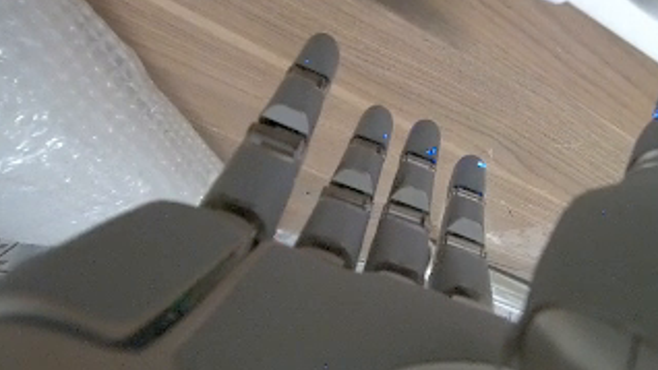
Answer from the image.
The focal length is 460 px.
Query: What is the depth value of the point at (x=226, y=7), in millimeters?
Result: Close to 265 mm.
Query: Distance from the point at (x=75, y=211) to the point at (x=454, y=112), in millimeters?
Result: roughly 256 mm
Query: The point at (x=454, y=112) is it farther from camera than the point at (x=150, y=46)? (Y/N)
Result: N
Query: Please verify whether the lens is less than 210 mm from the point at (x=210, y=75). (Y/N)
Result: N
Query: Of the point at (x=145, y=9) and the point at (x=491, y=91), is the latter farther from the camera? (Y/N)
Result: N
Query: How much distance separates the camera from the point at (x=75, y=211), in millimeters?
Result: Roughly 351 mm.
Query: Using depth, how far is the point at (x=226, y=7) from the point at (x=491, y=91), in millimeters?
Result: Somewhere around 150 mm.
